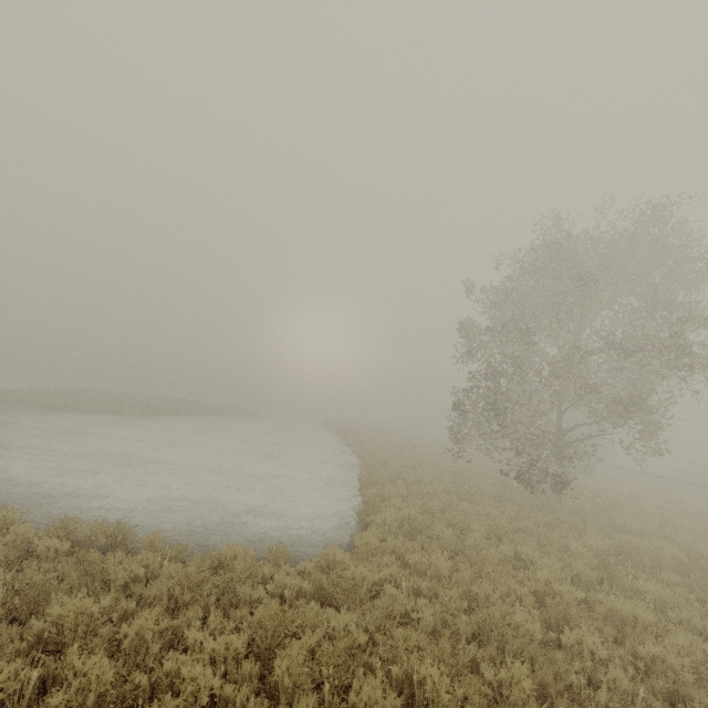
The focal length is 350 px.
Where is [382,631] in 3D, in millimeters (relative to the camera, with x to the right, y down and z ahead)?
(407, 4000, 5109)

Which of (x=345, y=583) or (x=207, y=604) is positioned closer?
(x=207, y=604)

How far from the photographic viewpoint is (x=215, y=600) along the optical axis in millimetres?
5848

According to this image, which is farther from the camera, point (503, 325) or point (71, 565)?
point (503, 325)

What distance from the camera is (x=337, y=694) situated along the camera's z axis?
437cm

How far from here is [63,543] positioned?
20.2ft

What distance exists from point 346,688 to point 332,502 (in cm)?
871

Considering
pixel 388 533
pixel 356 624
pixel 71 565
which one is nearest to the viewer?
pixel 356 624

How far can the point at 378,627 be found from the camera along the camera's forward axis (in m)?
5.55

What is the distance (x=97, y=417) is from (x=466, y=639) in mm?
28506

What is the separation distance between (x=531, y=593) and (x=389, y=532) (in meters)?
3.65

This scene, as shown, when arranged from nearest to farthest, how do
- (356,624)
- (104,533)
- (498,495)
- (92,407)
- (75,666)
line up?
(75,666)
(356,624)
(104,533)
(498,495)
(92,407)

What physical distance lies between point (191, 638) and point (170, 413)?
33.0m

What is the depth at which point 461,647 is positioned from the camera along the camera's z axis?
5.42 meters

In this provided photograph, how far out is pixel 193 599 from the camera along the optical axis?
559 centimetres

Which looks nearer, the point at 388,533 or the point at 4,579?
the point at 4,579

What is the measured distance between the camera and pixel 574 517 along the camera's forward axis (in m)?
13.8

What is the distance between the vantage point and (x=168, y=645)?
4.89 metres

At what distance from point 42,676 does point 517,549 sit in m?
10.3

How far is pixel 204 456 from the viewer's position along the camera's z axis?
18.6 metres

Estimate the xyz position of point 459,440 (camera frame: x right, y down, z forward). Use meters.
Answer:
(5.85, 4.81, 19.61)
